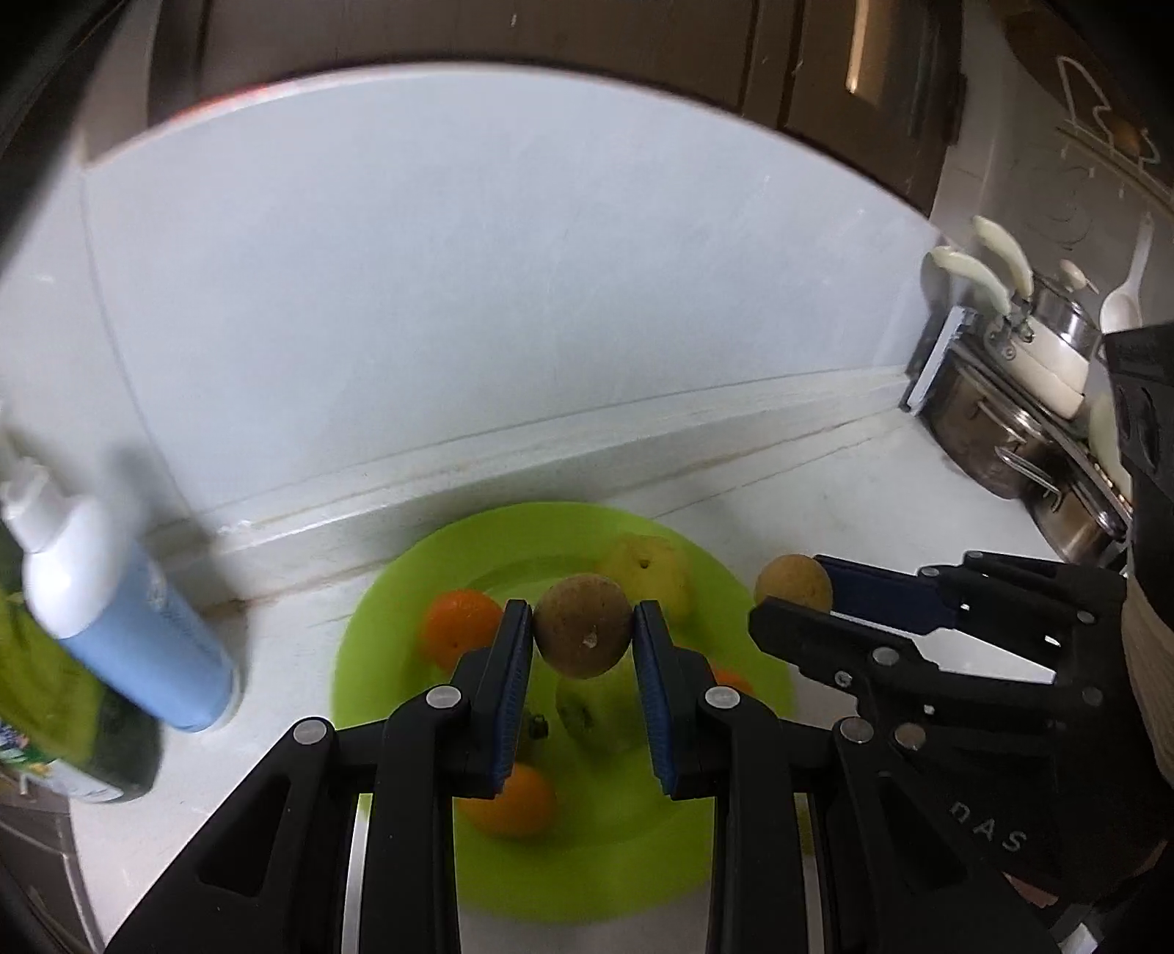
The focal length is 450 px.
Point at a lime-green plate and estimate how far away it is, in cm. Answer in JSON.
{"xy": [621, 849], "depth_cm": 14.5}
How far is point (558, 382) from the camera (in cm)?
24.2
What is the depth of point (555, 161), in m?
0.15
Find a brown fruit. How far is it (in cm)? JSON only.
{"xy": [585, 614], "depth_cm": 10.9}
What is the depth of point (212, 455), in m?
0.16
